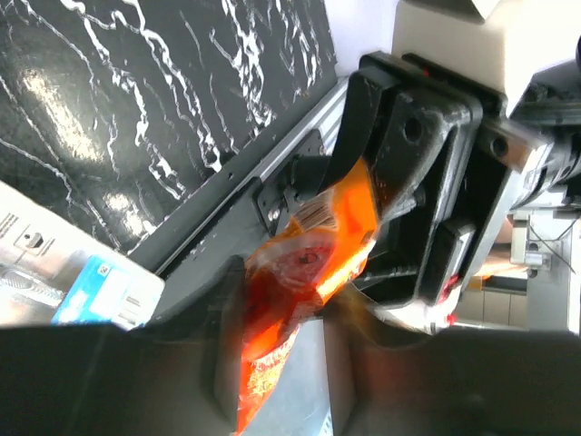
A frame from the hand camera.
- Relative to the camera, is point (190, 96) nearer than point (55, 180)? Return JSON.
- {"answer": false}
- Please estimate how far point (55, 180) lies from point (327, 193). Give it in centimetres. Return JSON.
- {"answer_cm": 21}
- Depth-wise, which is further back, point (364, 394) or point (242, 89)? Return JSON.
- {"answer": "point (242, 89)"}
- How far back from the lens is point (327, 193)? Give it in centimetres. Return JSON.
- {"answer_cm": 14}
- For this image, determine the depth of point (211, 34). Give it in centimetres. Return JSON.
- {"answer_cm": 36}
- What depth would a depth sensor at the camera report for point (225, 391)? Give it in centimetres. Return JSON.
- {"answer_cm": 9}
- Could you work out the distance between point (242, 89) and point (190, 96)? Give it in centimetres. Return JSON.
- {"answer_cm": 9}
